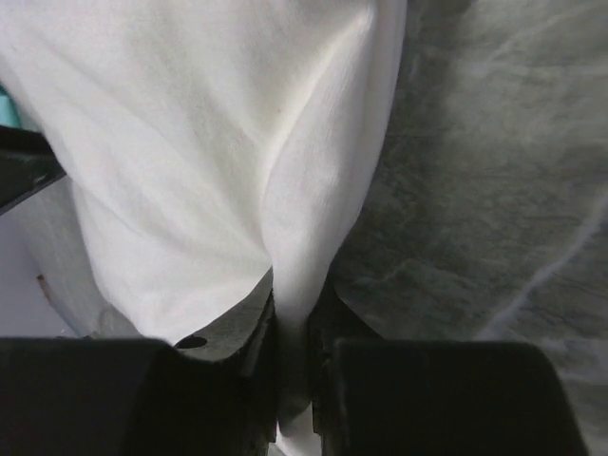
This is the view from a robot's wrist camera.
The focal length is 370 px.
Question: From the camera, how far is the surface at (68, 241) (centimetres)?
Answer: 42.1 cm

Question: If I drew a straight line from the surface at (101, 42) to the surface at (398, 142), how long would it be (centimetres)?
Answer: 13.4 cm

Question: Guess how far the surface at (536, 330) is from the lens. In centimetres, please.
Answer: 10.1 cm

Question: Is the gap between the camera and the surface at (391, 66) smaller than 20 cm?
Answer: Yes

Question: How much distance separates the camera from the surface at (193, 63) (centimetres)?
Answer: 13.1 cm

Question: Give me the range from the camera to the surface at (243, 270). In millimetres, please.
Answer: 166 mm

